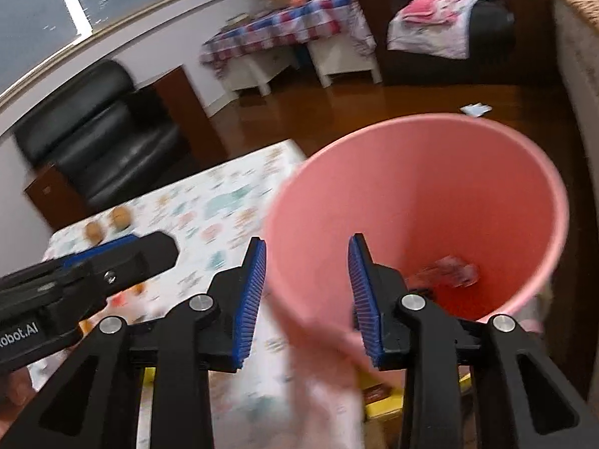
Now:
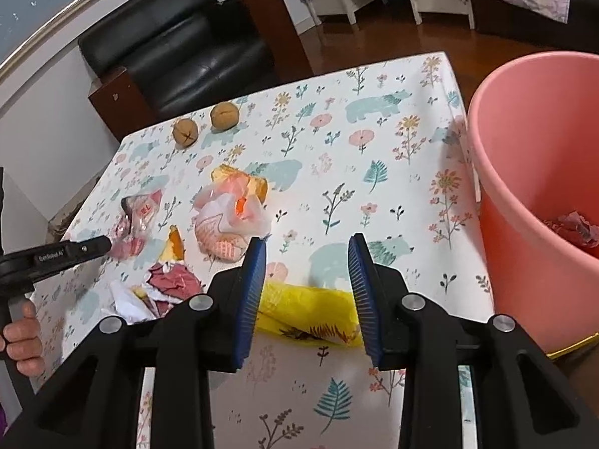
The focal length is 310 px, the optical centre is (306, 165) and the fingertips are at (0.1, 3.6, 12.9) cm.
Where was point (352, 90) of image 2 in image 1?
[213, 188]
